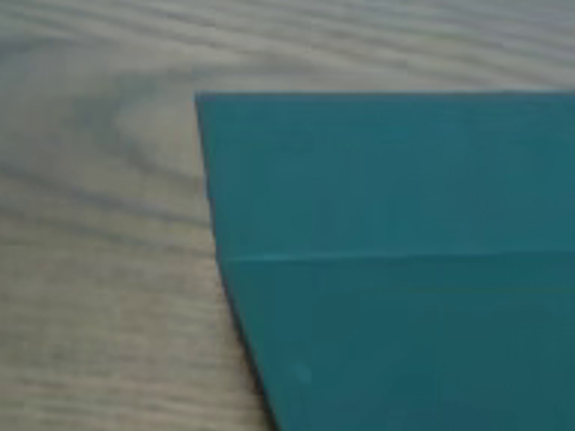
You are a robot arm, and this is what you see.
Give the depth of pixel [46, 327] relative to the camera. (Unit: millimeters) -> The depth is 369 mm.
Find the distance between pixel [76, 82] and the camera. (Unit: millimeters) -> About 415 mm from the camera.
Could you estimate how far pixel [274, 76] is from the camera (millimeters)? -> I'd say 452 mm.
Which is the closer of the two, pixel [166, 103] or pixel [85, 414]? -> Pixel [85, 414] is nearer.
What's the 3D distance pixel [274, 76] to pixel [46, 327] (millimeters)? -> The distance is about 158 mm.
